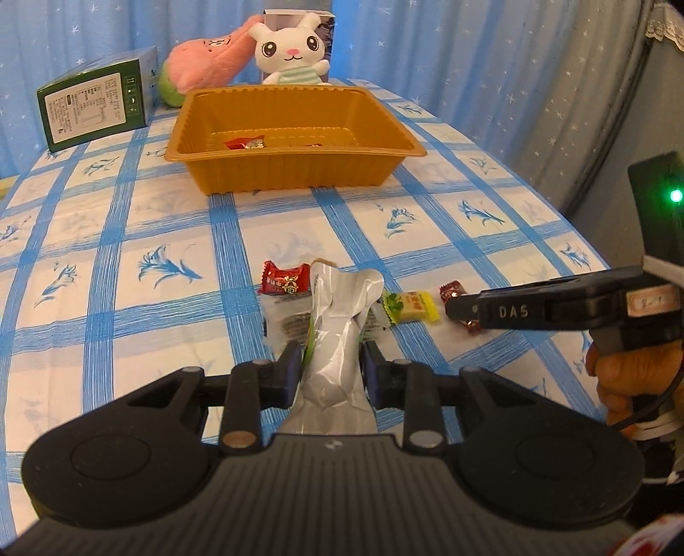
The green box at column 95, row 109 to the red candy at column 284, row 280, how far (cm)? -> 48 cm.
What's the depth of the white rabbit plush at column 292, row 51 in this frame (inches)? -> 18 in.
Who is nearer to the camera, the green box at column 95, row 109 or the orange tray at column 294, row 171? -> The orange tray.
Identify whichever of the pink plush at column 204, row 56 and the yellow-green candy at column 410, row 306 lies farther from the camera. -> The pink plush.
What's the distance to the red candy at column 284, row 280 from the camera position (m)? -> 0.24 m.
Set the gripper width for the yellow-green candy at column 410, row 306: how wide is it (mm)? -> 24 mm.
